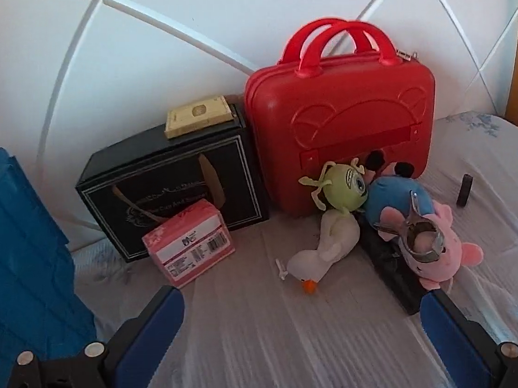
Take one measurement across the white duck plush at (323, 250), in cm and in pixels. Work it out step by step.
Real size ≈ 11.6 cm
Edges: (300, 281), (351, 214)
Size in pixels = sqrt((351 - 300)^2 + (281 - 214)^2) = 84 px
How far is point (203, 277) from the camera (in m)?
0.410
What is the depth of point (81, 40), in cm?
29.1
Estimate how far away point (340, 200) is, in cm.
38.3
